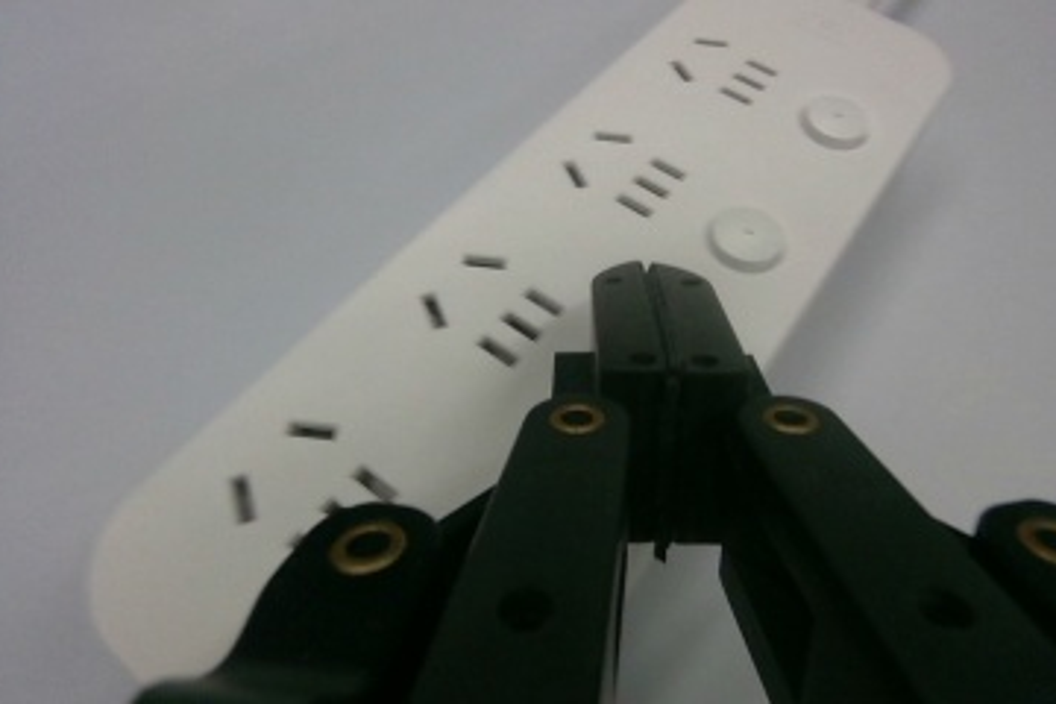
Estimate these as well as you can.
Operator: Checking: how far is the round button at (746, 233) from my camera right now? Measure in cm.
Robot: 12.4 cm
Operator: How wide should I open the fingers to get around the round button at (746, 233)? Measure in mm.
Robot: 16 mm
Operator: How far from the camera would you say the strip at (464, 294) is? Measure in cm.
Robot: 11.6 cm
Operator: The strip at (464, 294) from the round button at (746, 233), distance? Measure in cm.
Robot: 5.5 cm
